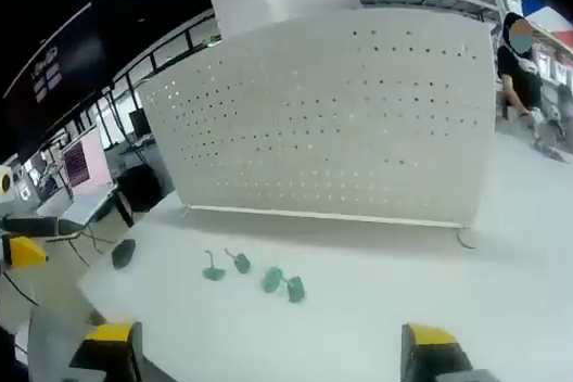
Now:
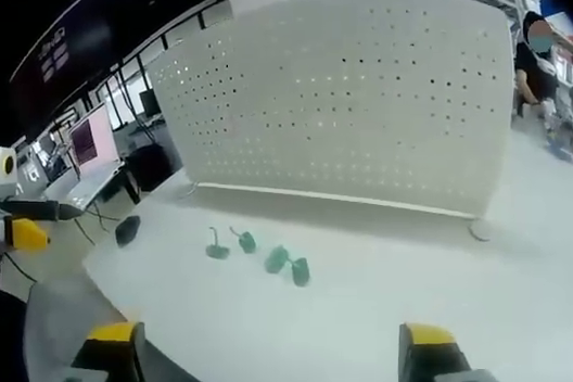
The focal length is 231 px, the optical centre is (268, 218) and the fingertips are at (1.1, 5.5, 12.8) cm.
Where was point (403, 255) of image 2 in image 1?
[394, 268]
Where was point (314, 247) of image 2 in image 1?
[308, 266]
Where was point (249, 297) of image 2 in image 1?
[246, 317]
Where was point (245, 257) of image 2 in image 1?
[241, 278]
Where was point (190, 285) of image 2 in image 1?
[188, 307]
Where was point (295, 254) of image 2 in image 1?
[289, 273]
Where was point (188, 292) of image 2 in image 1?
[187, 313]
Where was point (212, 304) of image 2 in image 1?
[211, 324]
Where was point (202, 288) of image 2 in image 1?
[200, 309]
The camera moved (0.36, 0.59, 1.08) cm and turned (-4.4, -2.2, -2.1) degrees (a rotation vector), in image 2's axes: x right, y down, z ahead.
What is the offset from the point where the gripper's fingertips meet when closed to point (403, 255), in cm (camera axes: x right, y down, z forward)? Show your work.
In image 1: (394, 268)
Lens distortion: too large to triangulate
Depth ≈ 29.7 cm
Right of the camera ≈ 19.9 cm
Down from the camera ≈ 5.5 cm
Offset = (right, down, depth) - fingertips = (19.9, 5.5, 29.7) - (1.1, 5.5, 12.8) = (18.8, 0.0, 16.9) cm
Would the fingertips close on that exact spot? no
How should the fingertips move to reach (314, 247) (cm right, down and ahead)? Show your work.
In image 1: (308, 266)
Lens distortion: small
Corrected for the turn = (308, 266) rotated by (4.4, 2.2, 2.1) degrees = (315, 250)
Disparity in y = 250 - 247 = 3 px, too small to triangulate
Depth ≈ 35.5 cm
Right of the camera ≈ 7.1 cm
Down from the camera ≈ 4.7 cm
Offset = (right, down, depth) - fingertips = (7.1, 4.7, 35.5) - (1.1, 5.5, 12.8) = (6.0, -0.8, 22.7) cm
Would the fingertips close on that exact spot? no
